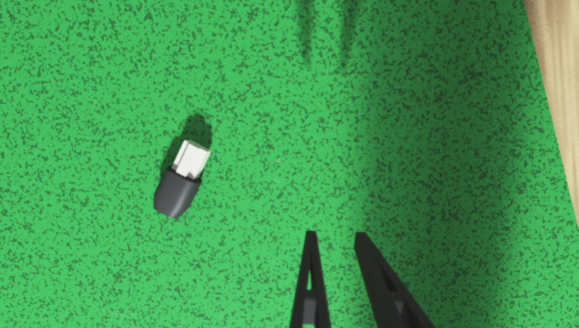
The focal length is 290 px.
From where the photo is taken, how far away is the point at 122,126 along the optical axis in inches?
5.75

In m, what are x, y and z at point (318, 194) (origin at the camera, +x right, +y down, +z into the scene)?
(0.014, 0.015, 0.146)

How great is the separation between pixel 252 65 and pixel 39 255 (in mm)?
149

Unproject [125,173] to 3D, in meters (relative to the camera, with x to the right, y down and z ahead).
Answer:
(-0.083, 0.005, 0.149)

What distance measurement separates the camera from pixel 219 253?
151mm

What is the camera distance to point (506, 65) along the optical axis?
0.136 m

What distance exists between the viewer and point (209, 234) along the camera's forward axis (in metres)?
0.150

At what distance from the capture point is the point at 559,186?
141 millimetres

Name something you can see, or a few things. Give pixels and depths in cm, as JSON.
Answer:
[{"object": "plug", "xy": [181, 180], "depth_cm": 13.5}]

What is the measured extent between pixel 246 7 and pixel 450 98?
0.344 ft

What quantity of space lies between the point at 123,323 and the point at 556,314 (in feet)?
0.730

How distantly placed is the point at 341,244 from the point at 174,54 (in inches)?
4.86

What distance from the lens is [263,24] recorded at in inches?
5.44

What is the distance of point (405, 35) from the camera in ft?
0.447

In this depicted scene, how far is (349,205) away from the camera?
14.6cm
